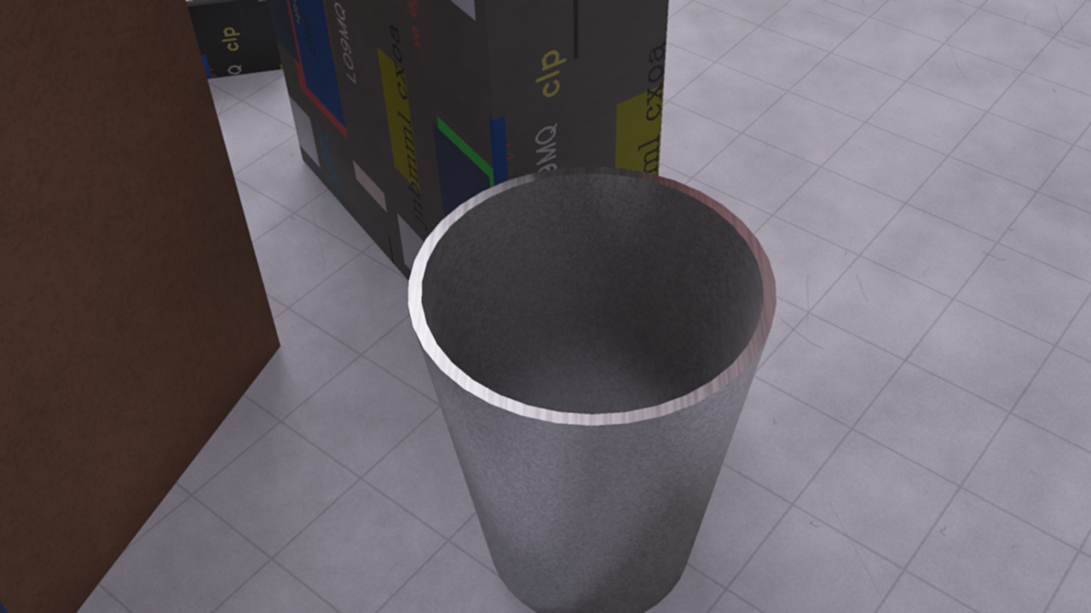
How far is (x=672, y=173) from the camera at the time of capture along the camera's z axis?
1.562 ft

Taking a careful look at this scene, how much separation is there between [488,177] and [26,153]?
0.391 feet

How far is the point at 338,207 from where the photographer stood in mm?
466

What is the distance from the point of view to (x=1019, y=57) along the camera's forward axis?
1.732 feet

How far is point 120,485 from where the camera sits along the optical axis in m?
0.345

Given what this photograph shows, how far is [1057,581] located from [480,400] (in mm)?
194

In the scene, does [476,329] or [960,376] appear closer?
[476,329]

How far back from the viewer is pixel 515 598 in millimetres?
341

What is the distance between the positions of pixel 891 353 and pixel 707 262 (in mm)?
129

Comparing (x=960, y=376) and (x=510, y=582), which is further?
(x=960, y=376)

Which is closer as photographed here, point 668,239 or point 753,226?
point 668,239

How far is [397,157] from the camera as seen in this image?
386mm

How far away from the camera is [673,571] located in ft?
1.076

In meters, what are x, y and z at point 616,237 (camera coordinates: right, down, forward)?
(0.019, -0.019, 0.318)

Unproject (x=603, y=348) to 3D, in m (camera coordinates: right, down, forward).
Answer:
(0.017, 0.012, 0.344)

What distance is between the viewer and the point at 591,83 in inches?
12.75

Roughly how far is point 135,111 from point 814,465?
0.228 metres
